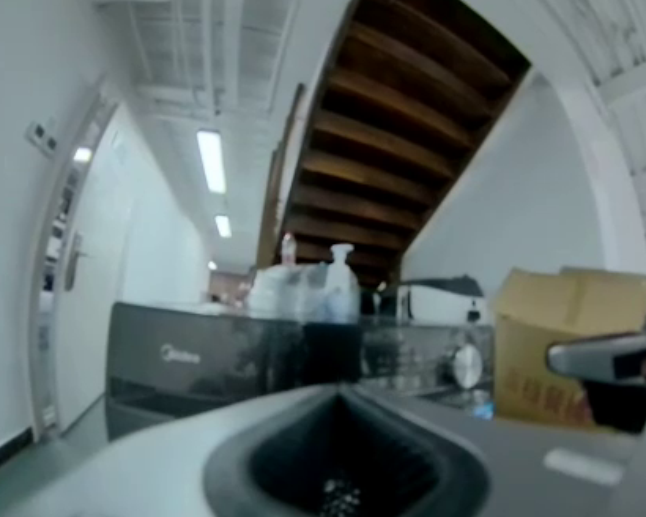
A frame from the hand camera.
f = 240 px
**Question:** Estimate how far from the lens point 156,252 is.
**Answer:** 2.37m

**Question:** Would you say point 167,391 or point 509,344 is farther from the camera?
**Answer:** point 509,344

**Question:** Please tell me the depth of point 371,158 as seen from the camera.
**Answer:** 1.61m

**Question:** What is the depth value of point 427,70?
**Answer:** 1.13m

